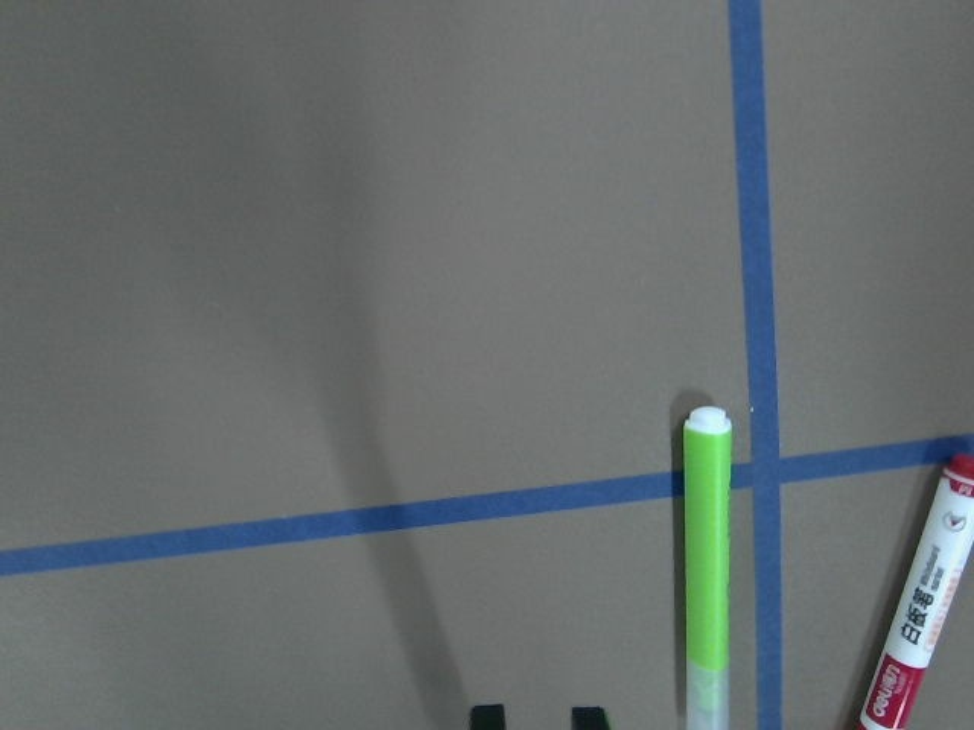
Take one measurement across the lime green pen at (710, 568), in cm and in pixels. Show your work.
Actual size ~ 1.5 cm
Edges: (685, 568), (728, 568)
Size in the image = 728 - 685 = 43 px
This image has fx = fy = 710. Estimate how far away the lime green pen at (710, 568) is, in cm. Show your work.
Distance from the camera = focal length * actual size / size in the image = 710 * 1.5 / 43 = 24.8 cm
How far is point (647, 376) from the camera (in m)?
0.24
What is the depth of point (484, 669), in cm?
27.3
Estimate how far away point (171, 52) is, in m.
0.21
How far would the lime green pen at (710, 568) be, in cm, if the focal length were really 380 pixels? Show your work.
Distance from the camera = focal length * actual size / size in the image = 380 * 1.5 / 43 = 13.3 cm
